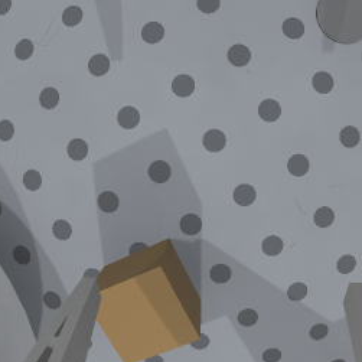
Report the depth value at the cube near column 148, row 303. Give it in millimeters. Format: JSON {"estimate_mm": 129}
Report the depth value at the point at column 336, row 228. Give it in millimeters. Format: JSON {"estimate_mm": 152}
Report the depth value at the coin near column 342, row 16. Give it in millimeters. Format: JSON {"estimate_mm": 136}
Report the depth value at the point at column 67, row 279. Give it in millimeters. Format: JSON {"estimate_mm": 163}
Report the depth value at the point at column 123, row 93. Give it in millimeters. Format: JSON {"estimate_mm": 149}
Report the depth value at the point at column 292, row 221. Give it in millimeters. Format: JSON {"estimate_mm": 153}
